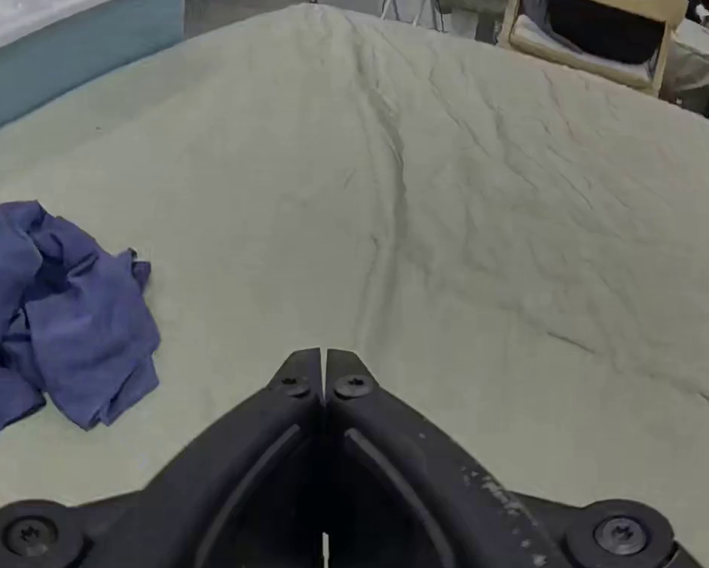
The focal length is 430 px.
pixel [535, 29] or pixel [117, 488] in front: pixel [117, 488]
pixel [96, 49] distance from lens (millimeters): 536
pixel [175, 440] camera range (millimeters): 265
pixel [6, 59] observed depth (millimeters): 402
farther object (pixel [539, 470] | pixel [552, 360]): pixel [552, 360]
